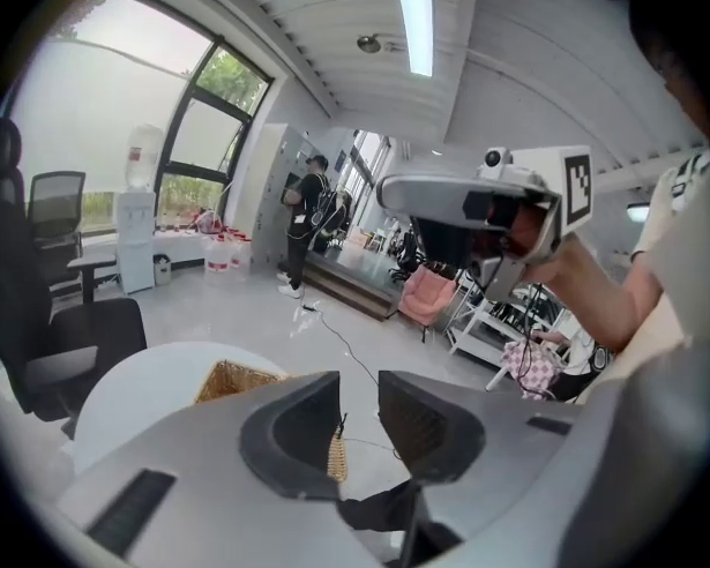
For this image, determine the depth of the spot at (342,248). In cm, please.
Depth: 469 centimeters.

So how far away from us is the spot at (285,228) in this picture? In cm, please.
About 244 centimeters.

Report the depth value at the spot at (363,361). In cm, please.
It's roughly 154 centimeters from the lens.

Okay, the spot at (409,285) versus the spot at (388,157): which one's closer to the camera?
The spot at (409,285), I think.

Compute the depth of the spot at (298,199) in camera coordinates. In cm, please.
Its depth is about 172 centimeters.

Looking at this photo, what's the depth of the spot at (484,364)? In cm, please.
I'd say 216 centimeters.

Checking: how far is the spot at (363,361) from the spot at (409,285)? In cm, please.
That's roughly 130 centimeters.

